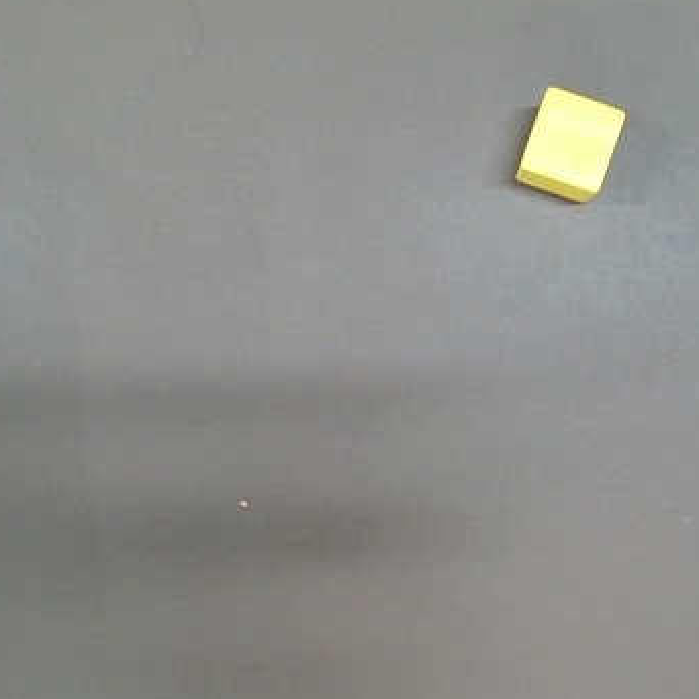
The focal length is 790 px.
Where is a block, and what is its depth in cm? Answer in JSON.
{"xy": [573, 144], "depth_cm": 45.7}
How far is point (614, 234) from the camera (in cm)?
51.3
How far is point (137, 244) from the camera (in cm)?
52.4
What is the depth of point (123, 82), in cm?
50.5
